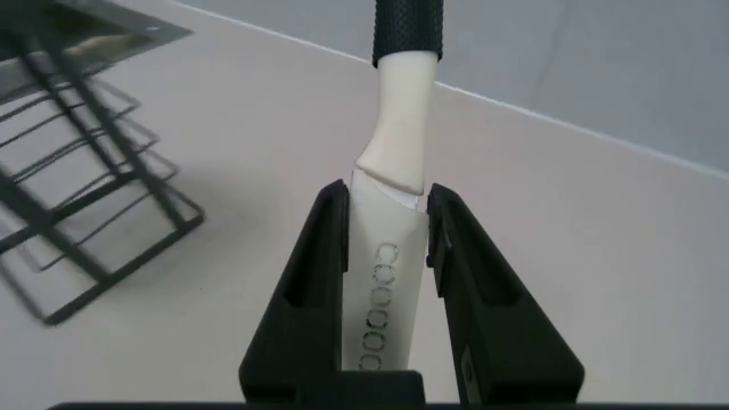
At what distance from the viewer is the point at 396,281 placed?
11.8 cm

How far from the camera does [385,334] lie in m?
0.122

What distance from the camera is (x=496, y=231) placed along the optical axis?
35.7 cm

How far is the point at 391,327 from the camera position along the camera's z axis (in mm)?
121

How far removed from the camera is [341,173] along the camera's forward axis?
1.349ft
